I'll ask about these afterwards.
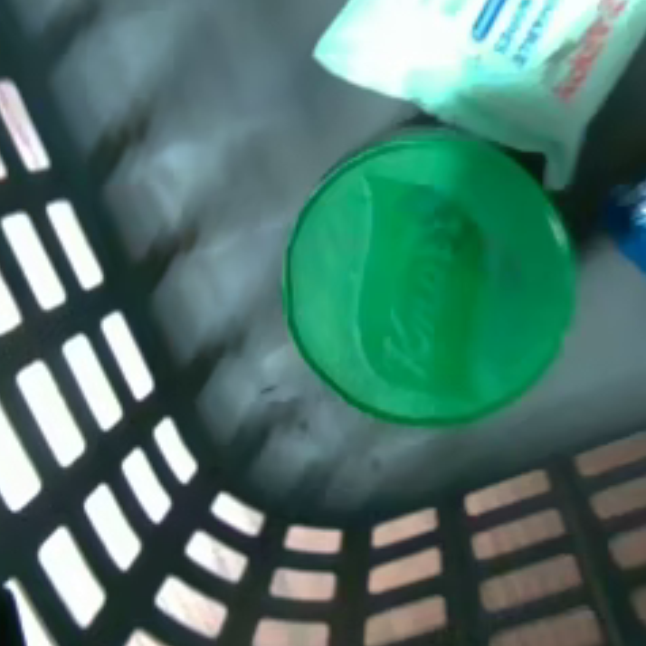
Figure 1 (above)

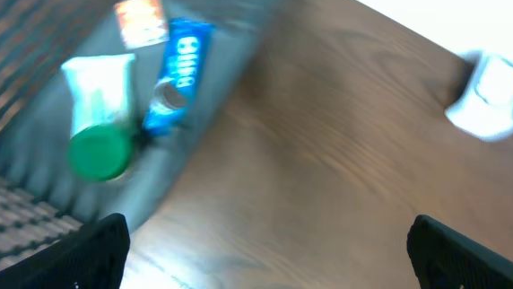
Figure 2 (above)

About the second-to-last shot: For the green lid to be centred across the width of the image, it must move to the left.
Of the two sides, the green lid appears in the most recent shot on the left.
